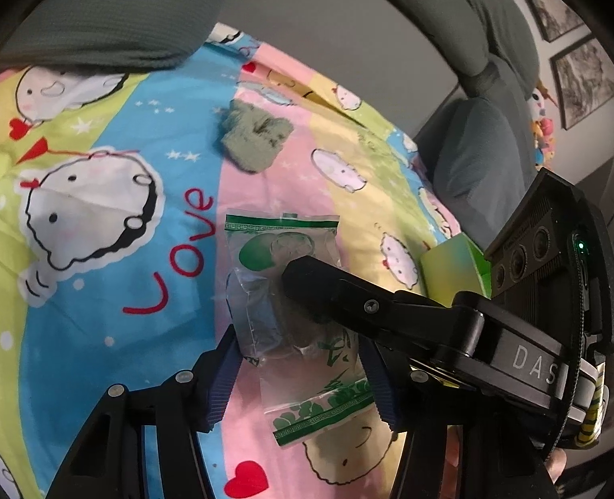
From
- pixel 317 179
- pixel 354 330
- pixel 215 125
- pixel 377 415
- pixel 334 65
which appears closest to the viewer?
pixel 354 330

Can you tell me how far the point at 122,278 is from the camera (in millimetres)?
108

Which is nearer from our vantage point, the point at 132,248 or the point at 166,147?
the point at 132,248

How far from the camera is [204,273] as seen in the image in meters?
0.141

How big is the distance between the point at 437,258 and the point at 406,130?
44.7 cm

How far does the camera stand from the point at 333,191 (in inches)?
10.47

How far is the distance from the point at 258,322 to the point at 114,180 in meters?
0.139

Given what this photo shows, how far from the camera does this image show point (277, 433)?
0.098 meters

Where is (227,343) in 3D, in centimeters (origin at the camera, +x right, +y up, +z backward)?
(-3.3, -3.9, -9.3)

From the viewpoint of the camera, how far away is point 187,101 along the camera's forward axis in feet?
0.697

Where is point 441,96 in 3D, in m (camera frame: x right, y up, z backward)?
(0.361, 0.416, -0.500)

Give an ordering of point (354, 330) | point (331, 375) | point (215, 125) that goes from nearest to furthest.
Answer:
point (354, 330), point (331, 375), point (215, 125)

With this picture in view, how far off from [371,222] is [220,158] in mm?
179

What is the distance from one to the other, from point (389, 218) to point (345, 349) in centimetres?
23.9

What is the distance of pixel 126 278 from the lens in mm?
109

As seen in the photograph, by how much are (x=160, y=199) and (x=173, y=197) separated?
1.0 centimetres

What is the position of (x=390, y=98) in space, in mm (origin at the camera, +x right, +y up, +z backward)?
(198, 360, -482)

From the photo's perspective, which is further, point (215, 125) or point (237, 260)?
point (215, 125)

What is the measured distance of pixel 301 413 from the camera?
0.104m

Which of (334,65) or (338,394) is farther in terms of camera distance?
(334,65)

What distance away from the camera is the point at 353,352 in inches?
4.45

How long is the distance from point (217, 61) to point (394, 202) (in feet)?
1.265

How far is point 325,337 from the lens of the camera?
0.359ft
